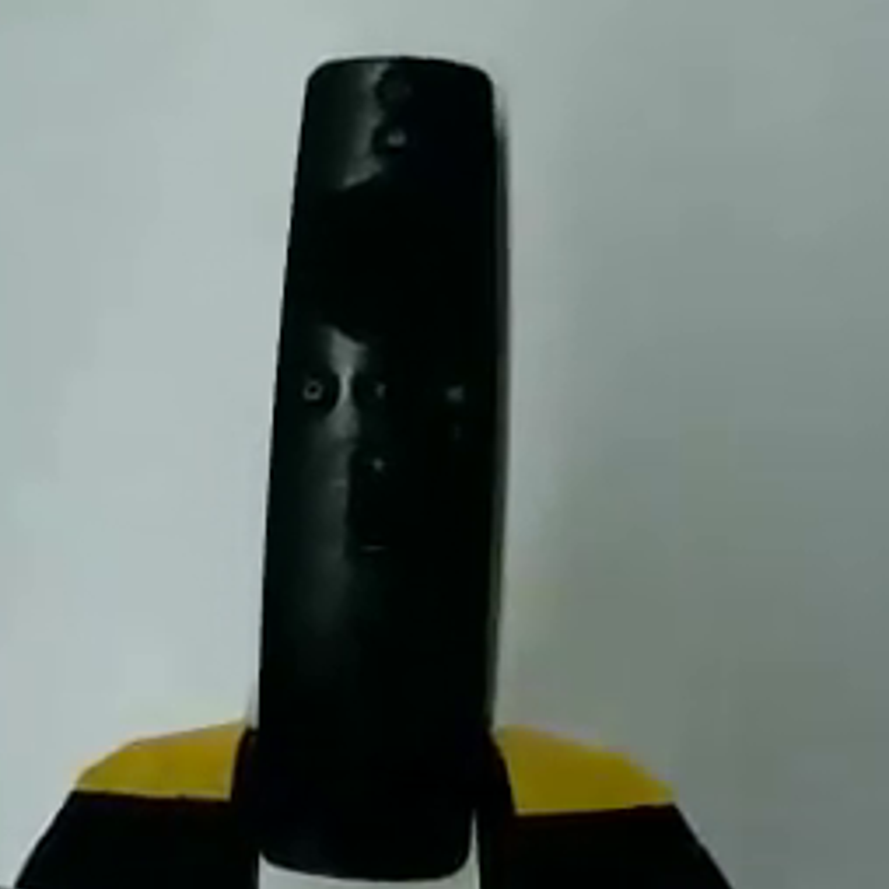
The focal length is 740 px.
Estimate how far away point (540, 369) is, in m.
0.134
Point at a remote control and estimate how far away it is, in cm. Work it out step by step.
Location: (372, 463)
Edges: (272, 459), (502, 479)
Apparent span = sqrt((502 - 272)^2 + (479 - 459)^2) = 231 px
Real span ≈ 3.7 cm
Depth = focal length * real span / apparent span = 740 * 3.7 / 231 = 11.9 cm
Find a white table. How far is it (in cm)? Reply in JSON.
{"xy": [834, 271], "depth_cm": 13.4}
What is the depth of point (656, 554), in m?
0.125
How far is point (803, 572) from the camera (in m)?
0.122
